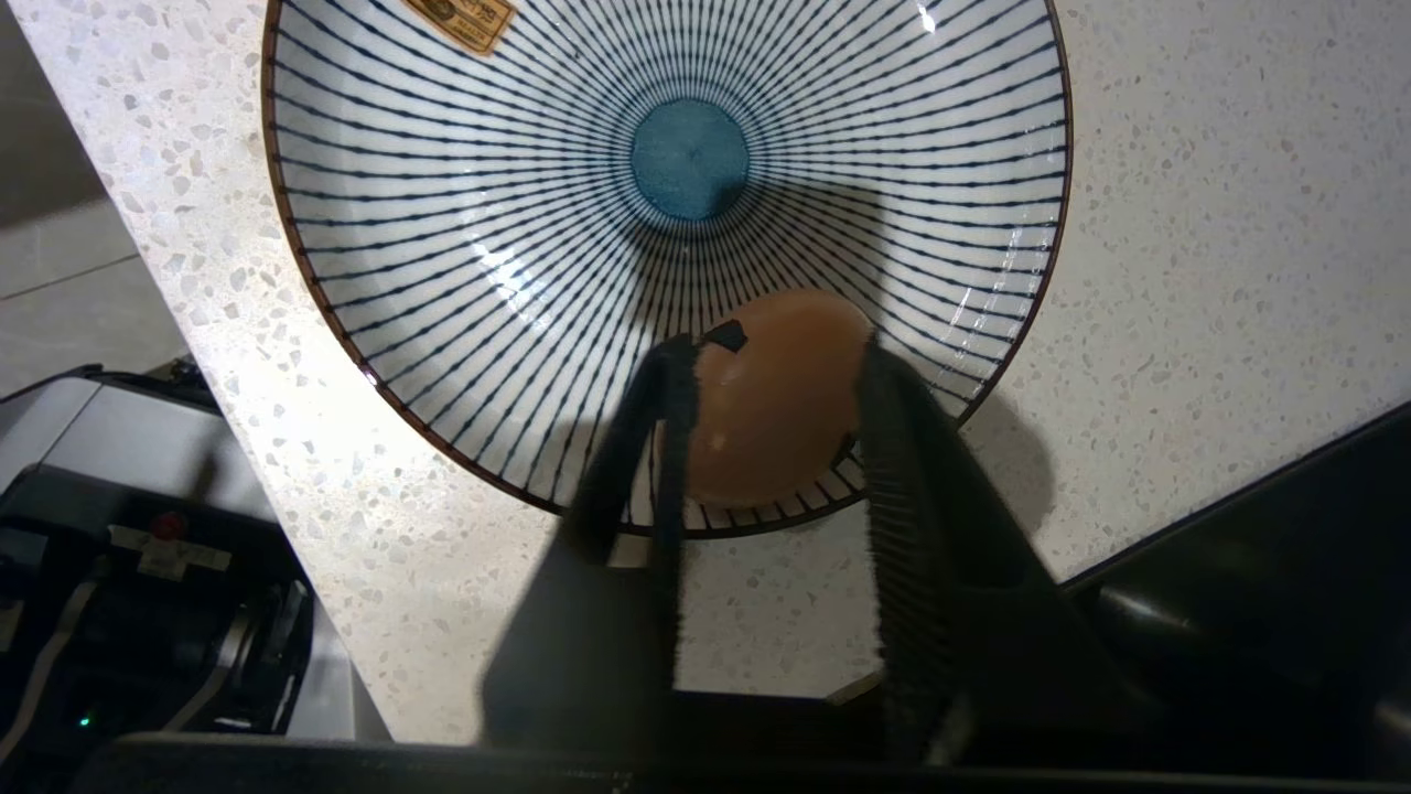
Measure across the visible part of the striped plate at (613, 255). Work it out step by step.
Actual span ≈ 17.1 cm
Opposite edges: (297, 255), (1053, 255)
Span in pixels = 1053 - 297 = 756 px
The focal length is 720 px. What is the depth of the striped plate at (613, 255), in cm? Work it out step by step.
Distance from the camera = focal length · actual span / span in pixels = 720 · 17.1 / 756 = 16.3 cm
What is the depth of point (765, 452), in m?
0.152
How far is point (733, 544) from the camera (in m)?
0.202
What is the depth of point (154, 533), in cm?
66.6
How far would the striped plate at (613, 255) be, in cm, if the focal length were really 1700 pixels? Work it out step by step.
Distance from the camera = focal length · actual span / span in pixels = 1700 · 17.1 / 756 = 38.5 cm
